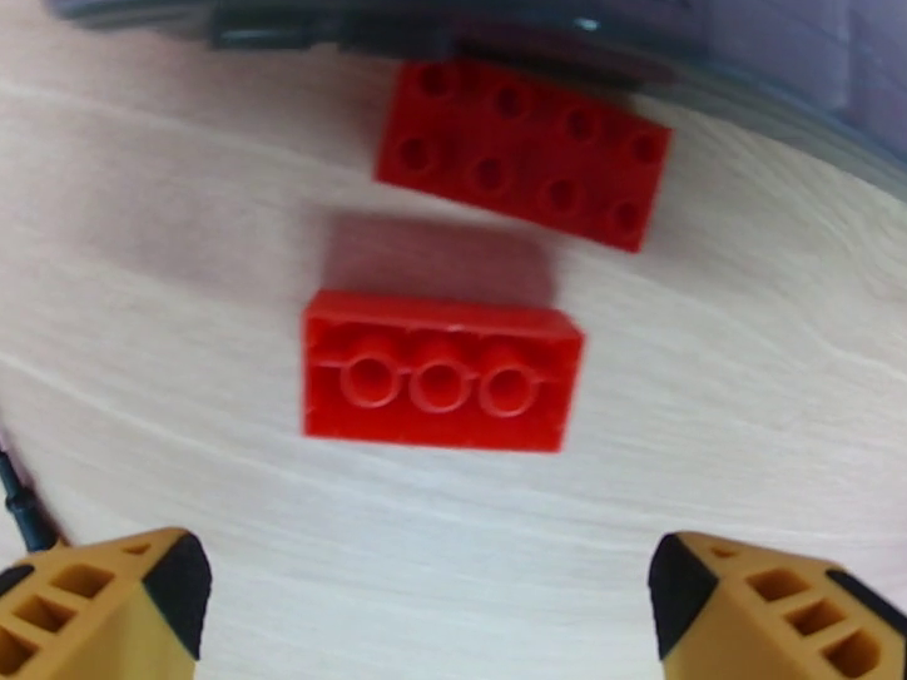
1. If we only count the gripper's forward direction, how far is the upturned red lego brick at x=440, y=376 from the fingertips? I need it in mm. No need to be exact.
around 45mm
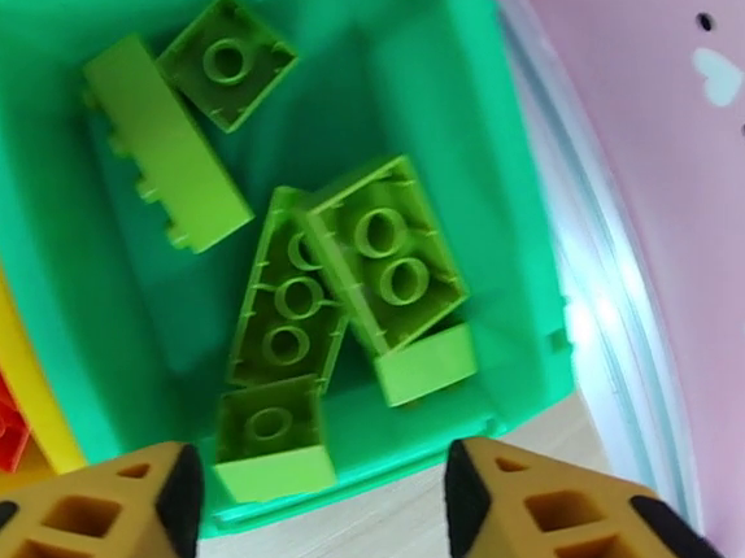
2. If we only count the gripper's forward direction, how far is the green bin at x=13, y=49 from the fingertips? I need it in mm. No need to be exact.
around 60mm
